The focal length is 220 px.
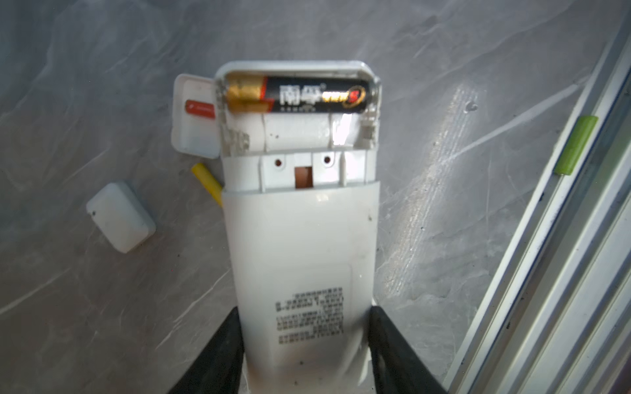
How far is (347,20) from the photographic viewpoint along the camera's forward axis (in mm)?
160

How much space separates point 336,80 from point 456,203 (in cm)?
15.9

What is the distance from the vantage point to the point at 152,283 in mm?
216

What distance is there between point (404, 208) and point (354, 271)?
12.1 cm

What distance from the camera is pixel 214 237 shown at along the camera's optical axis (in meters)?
0.201

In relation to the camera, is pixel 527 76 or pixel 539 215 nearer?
pixel 527 76

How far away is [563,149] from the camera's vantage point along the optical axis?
172 millimetres

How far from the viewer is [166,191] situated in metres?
0.197

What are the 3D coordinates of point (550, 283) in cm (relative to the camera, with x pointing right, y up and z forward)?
(20.5, -7.1, 18.6)

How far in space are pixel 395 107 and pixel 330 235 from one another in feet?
0.439

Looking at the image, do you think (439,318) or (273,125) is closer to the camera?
(273,125)

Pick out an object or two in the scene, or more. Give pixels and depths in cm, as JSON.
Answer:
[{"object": "black-and-gold battery", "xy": [296, 94], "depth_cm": 6.6}, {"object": "remote control", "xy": [300, 238], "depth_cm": 7.2}]

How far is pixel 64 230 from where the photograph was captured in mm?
215

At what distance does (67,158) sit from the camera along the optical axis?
20.0cm

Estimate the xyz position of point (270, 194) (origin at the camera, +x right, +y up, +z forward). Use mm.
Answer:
(-11, 0, 68)

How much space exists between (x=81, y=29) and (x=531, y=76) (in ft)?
1.135

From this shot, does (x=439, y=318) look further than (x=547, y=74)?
Yes

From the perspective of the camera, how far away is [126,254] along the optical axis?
21.3cm
